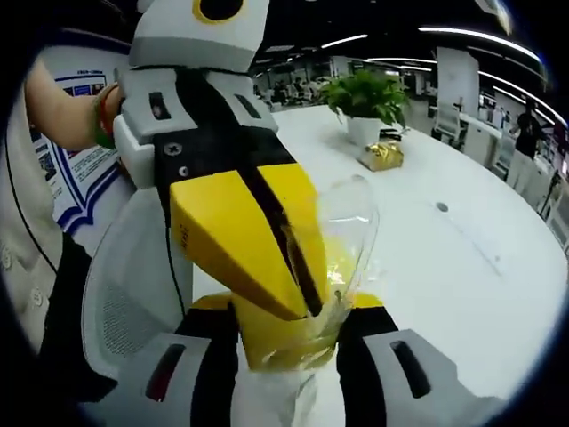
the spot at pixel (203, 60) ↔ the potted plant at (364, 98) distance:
66.1 cm
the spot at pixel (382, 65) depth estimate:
354.0 cm
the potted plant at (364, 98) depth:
54.5 cm
